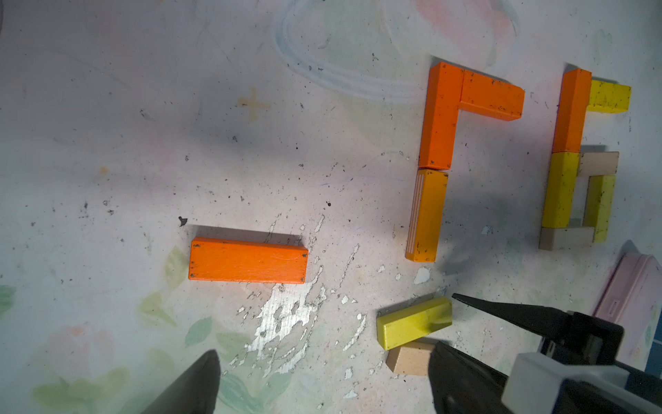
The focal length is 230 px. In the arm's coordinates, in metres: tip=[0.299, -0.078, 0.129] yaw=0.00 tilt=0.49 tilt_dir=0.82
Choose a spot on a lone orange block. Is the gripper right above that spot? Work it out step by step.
Lone orange block: at (248, 259)
Going straight down, the gripper lands at: (281, 271)
Error right in the image ≈ -0.025 m
Error up in the image ≈ 0.012 m
Image right, in the arm's axes = (cos(yaw), sin(yaw)) = (cos(0.00), sin(0.00)) = (1.000, 0.000)
Image up, in the arm's axes = (-sin(yaw), cos(yaw)) = (0.000, 1.000)
Move = error right × image right + error up × image up = -0.025 × (1.000, 0.000) + 0.012 × (0.000, 1.000) = (-0.025, 0.012) m
Target = tip + move = (0.299, -0.078) + (-0.025, 0.012) = (0.274, -0.066) m
Length of the move = √((-0.025)² + 0.012²) = 0.028 m
Lined up (within 0.02 m)? 0.028 ≥ 0.02, so no
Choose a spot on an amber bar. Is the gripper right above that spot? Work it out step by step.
Amber bar: at (428, 215)
Going straight down, the gripper lands at: (281, 271)
Error right in the image ≈ 0.147 m
Error up in the image ≈ 0.039 m
Image right, in the arm's axes = (cos(yaw), sin(yaw)) = (cos(0.00), sin(0.00)) = (1.000, 0.000)
Image up, in the arm's axes = (-sin(yaw), cos(yaw)) = (0.000, 1.000)
Move = error right × image right + error up × image up = 0.147 × (1.000, 0.000) + 0.039 × (0.000, 1.000) = (0.147, 0.039) m
Target = tip + move = (0.299, -0.078) + (0.147, 0.039) = (0.446, -0.039) m
Length of the move = √(0.147² + 0.039²) = 0.152 m
Lined up (within 0.02 m)? 0.152 ≥ 0.02, so no
